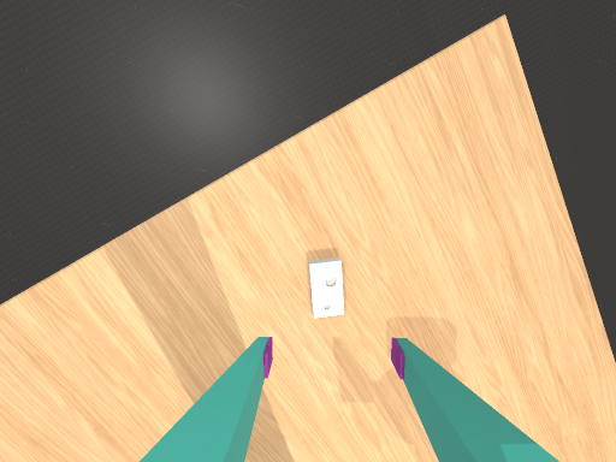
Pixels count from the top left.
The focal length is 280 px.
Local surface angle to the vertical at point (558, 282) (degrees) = 90
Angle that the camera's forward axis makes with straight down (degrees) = 13
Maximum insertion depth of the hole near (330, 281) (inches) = 0.2
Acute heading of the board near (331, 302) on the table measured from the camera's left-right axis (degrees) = 85
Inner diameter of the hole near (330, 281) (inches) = 0.5
